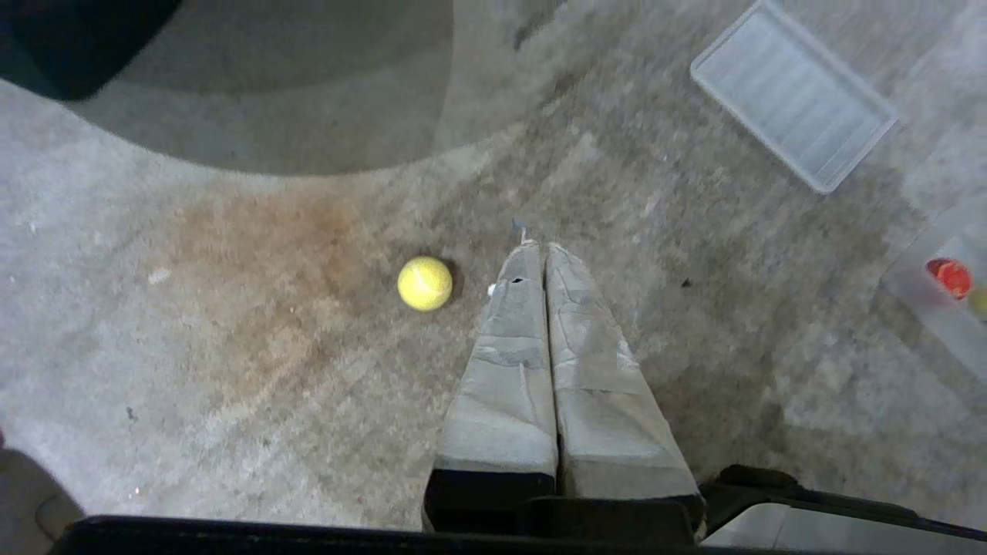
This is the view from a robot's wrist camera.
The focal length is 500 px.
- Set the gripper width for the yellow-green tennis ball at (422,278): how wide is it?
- Approximately 6.6 cm.
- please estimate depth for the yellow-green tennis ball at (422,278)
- Approximately 59.5 cm.
